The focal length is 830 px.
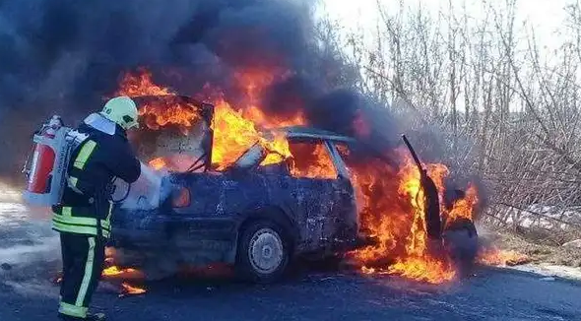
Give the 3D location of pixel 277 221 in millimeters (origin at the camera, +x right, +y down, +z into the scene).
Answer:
(-130, 588, 8045)

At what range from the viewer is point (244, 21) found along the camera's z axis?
10346mm

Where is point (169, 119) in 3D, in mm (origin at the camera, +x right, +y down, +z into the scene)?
(-1175, -397, 8084)

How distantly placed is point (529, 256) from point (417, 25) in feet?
28.3

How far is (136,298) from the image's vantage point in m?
7.24

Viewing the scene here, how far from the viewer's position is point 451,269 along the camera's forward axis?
8.95 meters

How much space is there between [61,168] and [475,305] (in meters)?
3.62

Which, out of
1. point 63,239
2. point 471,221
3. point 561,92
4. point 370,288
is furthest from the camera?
point 561,92

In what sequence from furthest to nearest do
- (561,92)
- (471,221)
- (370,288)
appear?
1. (561,92)
2. (471,221)
3. (370,288)

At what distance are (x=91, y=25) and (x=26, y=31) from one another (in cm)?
76

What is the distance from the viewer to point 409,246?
9.00 metres

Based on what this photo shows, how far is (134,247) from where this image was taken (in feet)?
24.2

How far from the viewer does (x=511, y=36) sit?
50.0ft

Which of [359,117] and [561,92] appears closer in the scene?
[359,117]

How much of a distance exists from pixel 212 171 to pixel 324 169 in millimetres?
1433

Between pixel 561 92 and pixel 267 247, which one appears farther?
pixel 561 92

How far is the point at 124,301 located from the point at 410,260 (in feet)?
10.9

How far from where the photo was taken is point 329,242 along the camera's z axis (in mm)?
8467

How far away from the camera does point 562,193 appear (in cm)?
1138

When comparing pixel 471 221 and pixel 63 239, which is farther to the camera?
pixel 471 221

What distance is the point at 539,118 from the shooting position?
11.3 metres

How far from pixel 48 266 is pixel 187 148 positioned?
208cm

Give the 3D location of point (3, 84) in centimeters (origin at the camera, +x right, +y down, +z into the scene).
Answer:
(-336, -89, 970)
